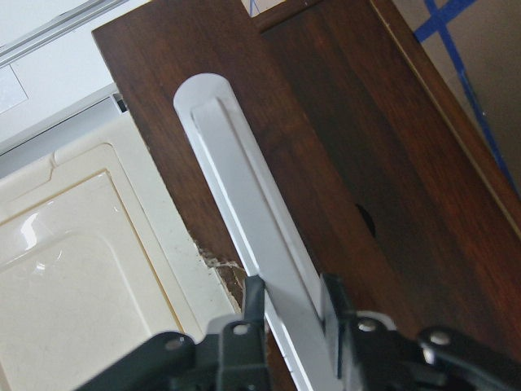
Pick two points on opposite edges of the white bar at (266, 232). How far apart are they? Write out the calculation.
Physical span ≈ 2.6 cm
Edge pixels: (235, 246), (292, 221)
Span in the image = √((292 − 235)² + (246 − 221)²) = 62 px
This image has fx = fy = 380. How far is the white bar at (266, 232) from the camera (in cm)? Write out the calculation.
Depth = focal length × physical span / span in the image = 380 × 2.6 / 62 = 15.9 cm
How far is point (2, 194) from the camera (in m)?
0.284
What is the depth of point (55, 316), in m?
0.278
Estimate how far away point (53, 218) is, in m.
0.284
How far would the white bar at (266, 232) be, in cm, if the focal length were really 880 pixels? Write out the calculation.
Depth = focal length × physical span / span in the image = 880 × 2.6 / 62 = 36.9 cm
